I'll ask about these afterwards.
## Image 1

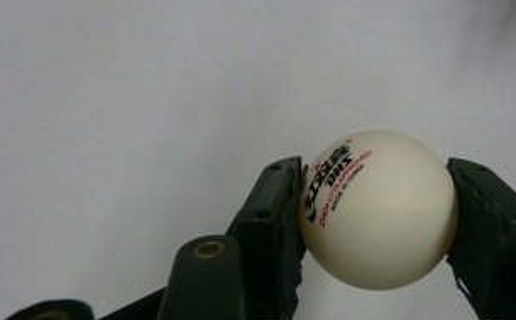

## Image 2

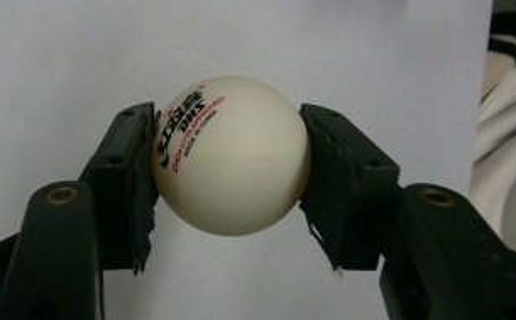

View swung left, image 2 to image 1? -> yes
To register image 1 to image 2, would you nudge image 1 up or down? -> up
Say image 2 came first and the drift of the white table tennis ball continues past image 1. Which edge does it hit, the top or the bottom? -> the bottom
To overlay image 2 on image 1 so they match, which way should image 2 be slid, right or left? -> right
